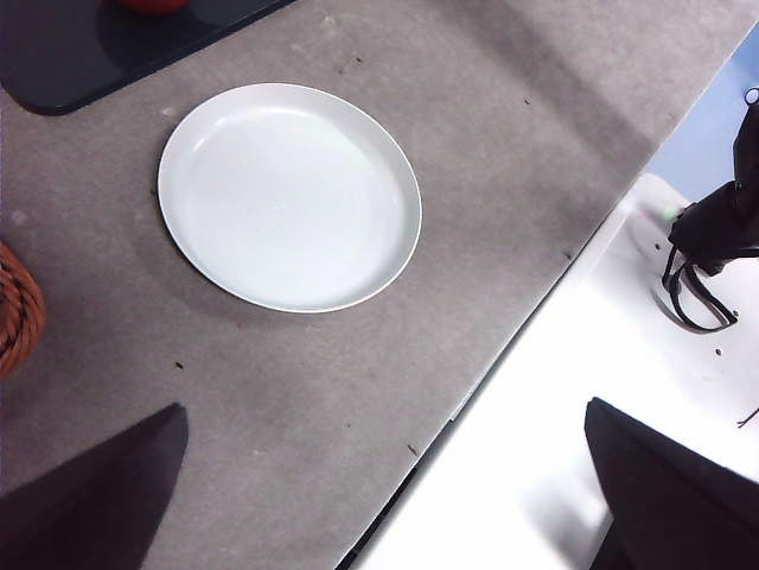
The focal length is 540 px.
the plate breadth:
18.9 centimeters
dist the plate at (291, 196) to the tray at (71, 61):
18.1 centimeters
